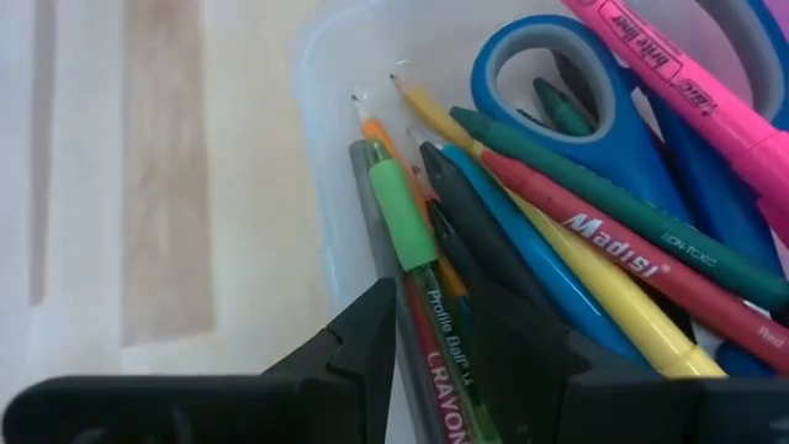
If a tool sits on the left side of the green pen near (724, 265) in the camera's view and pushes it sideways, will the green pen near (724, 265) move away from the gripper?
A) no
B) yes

B)

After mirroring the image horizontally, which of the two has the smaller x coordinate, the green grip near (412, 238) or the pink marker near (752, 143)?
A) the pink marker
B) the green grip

A)

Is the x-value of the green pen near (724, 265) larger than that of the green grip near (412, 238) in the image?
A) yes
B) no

A)

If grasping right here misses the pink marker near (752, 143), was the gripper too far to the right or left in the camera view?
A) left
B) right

A)

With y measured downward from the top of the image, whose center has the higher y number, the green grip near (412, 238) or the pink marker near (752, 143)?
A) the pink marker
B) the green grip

B)

